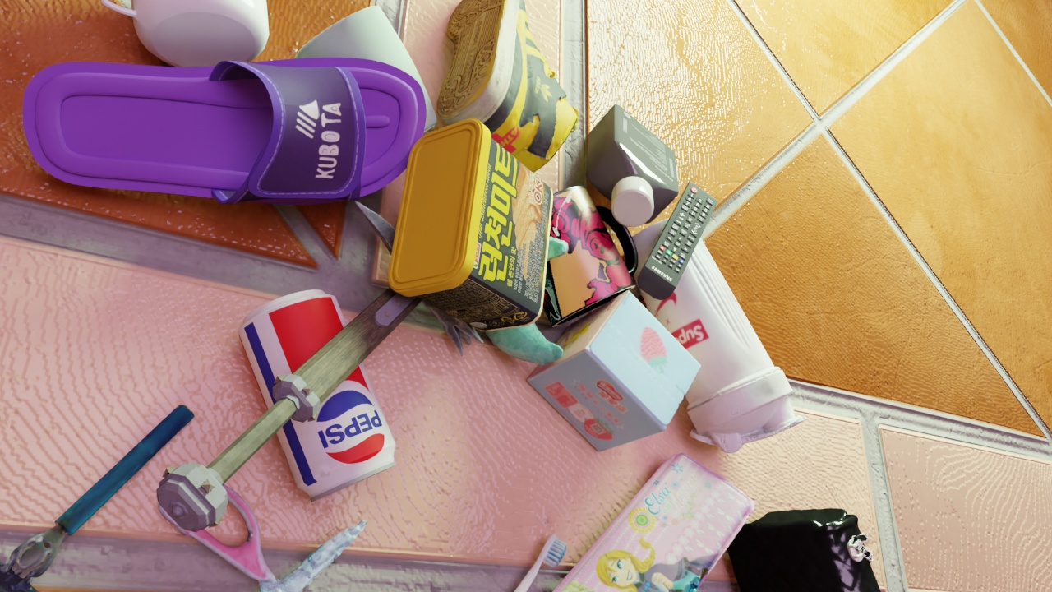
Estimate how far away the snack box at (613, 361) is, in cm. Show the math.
Opposite edges: (567, 329), (666, 428)
Real span parallel to the image plane ≈ 11.8 cm
Span in the image = √((666 − 567)² + (428 − 329)²) = 140 px
Focal length ≈ 750 px
Depth = focal length × real span / span in the image = 750 × 11.8 / 140 = 63.2 cm
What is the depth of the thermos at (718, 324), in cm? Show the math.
Opposite edges: (662, 220), (746, 443)
Real span parallel to the image plane ≈ 22.7 cm
Span in the image = √((746 − 662)² + (443 − 220)²) = 238 px
Depth = focal length × real span / span in the image = 750 × 22.7 / 238 = 71.5 cm
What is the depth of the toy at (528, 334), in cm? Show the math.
Opposite edges: (567, 243), (497, 347)
Real span parallel to the image plane ≈ 10.5 cm
Span in the image = √((567 − 497)² + (347 − 243)²) = 125 px
Depth = focal length × real span / span in the image = 750 × 10.5 / 125 = 63.0 cm
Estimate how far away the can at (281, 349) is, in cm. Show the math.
Opposite edges: (278, 297), (355, 483)
Real span parallel to the image plane ≈ 13.9 cm
Span in the image = √((355 − 278)² + (483 − 297)²) = 201 px
Depth = focal length × real span / span in the image = 750 × 13.9 / 201 = 51.9 cm
